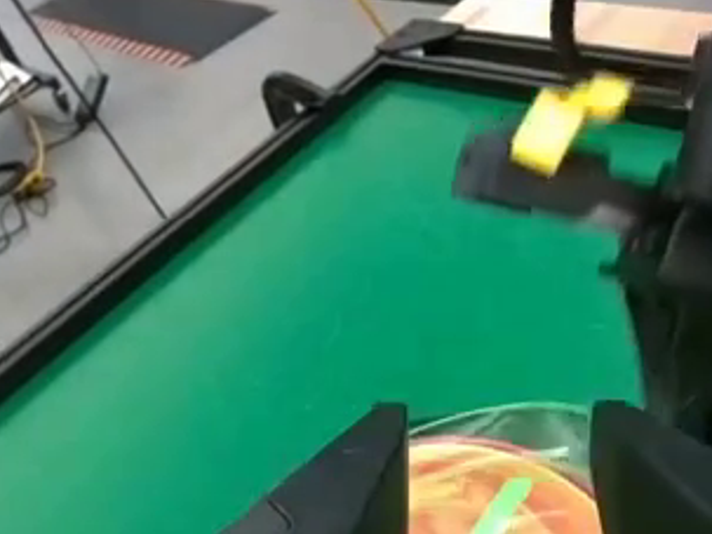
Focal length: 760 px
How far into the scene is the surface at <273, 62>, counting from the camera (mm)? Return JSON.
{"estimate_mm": 2892}
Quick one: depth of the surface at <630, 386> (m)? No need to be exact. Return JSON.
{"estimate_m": 0.38}
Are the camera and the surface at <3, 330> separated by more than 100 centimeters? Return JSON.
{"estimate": true}
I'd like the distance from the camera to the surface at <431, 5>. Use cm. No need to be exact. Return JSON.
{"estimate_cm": 294}
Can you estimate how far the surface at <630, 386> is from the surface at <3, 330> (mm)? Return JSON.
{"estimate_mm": 2017}
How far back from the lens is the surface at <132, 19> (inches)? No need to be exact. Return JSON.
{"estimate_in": 142}
